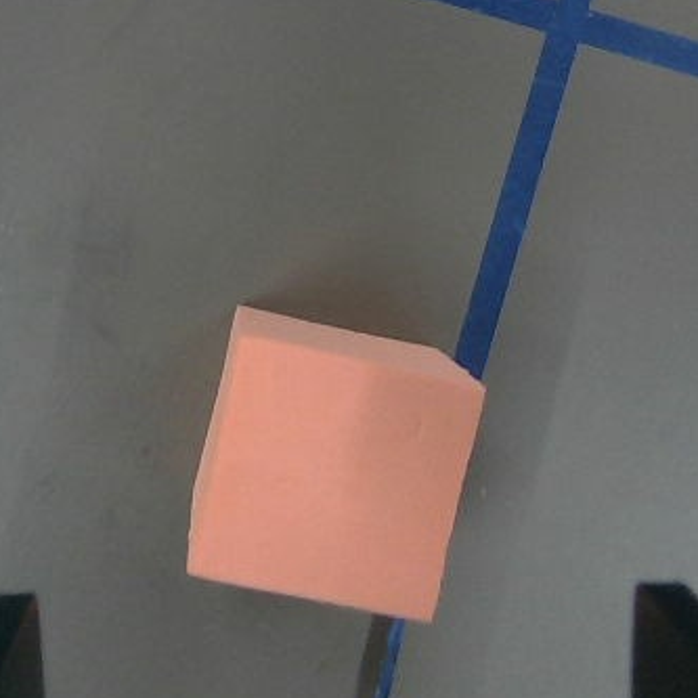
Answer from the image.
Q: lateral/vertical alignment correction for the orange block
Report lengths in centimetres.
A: 0.8cm to the right, 1.0cm up
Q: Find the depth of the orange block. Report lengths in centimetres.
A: about 23.2cm
